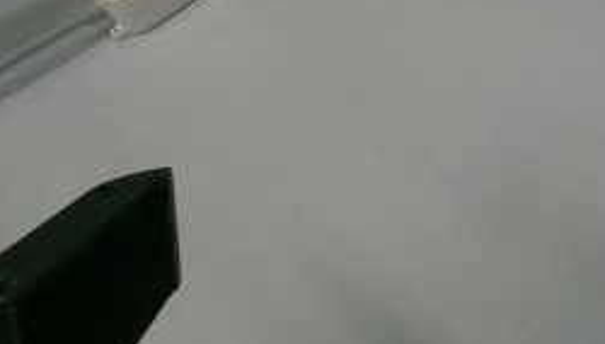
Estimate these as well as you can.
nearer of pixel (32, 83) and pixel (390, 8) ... Pixel (390, 8).
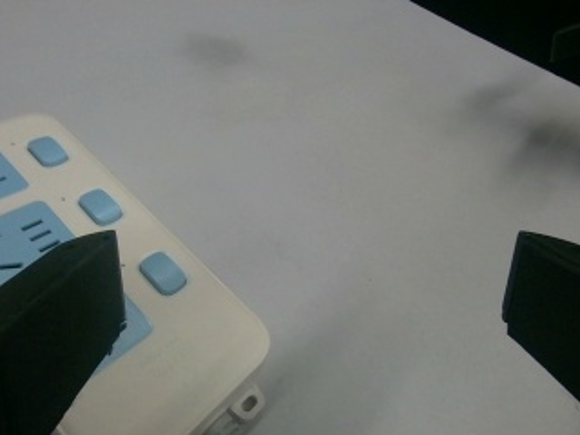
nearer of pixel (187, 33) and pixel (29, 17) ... Pixel (29, 17).
